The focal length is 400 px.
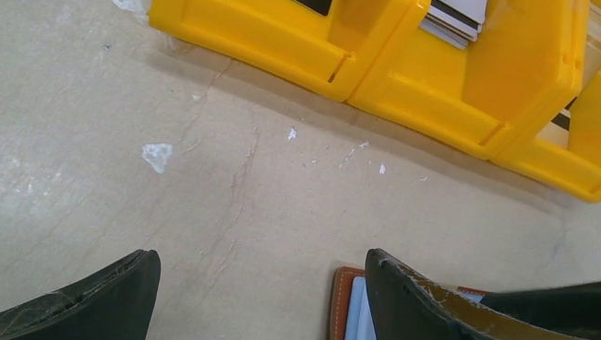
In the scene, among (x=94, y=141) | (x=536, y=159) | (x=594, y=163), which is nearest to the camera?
(x=94, y=141)

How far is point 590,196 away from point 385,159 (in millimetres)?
176

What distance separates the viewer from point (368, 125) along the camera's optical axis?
283 millimetres

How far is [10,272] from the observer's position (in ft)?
0.60

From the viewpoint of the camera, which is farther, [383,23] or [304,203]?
[304,203]

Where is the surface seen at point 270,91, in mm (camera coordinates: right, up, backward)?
(-20, 49, -255)

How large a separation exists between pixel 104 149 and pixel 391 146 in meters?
0.19

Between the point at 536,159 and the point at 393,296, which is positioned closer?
the point at 393,296

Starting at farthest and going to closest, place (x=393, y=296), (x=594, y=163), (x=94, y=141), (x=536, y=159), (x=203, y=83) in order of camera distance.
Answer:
1. (x=594, y=163)
2. (x=536, y=159)
3. (x=203, y=83)
4. (x=94, y=141)
5. (x=393, y=296)

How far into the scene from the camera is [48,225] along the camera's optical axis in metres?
0.19

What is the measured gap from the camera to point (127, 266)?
0.380 ft

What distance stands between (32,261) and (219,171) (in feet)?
0.35

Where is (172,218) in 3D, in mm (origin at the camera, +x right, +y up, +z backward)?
(-72, -27, -218)

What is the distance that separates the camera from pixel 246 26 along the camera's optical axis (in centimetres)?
21.2

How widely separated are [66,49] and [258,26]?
103 millimetres

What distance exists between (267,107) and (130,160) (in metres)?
0.09

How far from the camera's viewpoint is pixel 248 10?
208 mm

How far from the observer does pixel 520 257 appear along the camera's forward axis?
32.7 cm

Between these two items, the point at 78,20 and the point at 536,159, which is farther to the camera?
the point at 536,159

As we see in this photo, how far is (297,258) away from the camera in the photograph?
24.6cm

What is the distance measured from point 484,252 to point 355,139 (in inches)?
5.48

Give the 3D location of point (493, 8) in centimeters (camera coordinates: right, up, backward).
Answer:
(14.8, 12.4, -31.9)

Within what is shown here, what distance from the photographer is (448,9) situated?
12.07 inches
